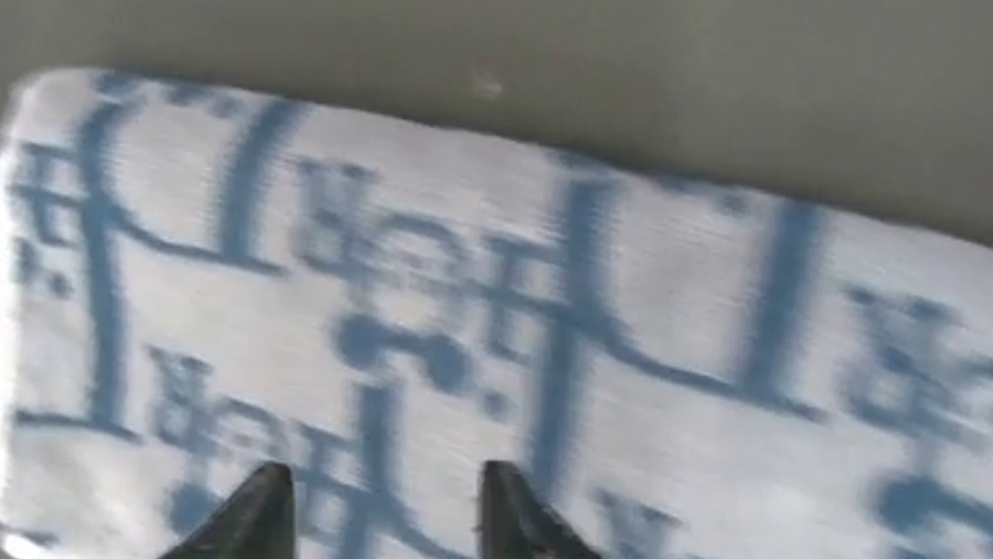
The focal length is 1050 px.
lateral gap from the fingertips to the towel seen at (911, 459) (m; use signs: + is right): 0.09
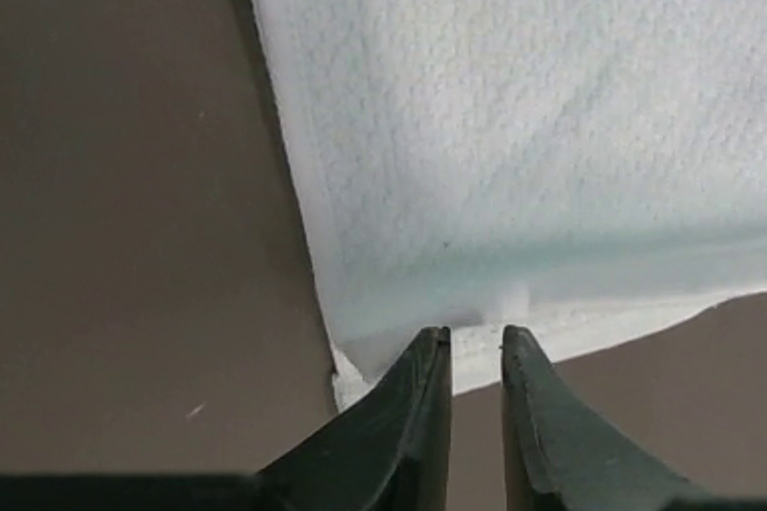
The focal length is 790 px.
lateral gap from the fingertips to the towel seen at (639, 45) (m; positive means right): 0.04
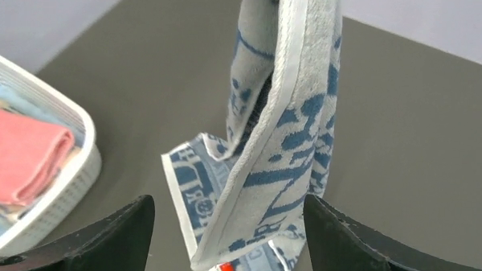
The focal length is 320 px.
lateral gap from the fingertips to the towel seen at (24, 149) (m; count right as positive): -0.27
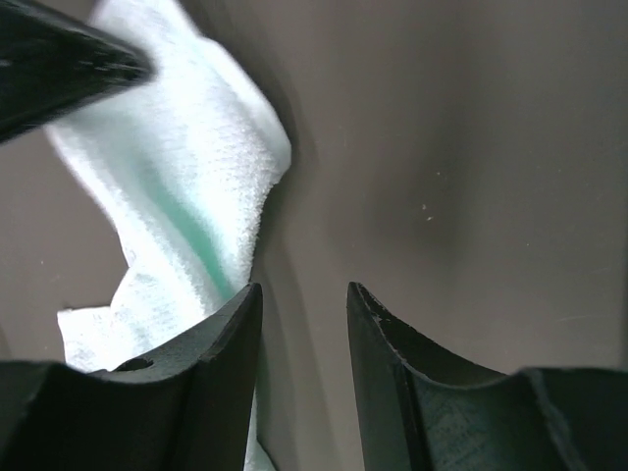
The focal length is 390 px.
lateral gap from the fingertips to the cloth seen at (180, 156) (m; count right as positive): -0.06
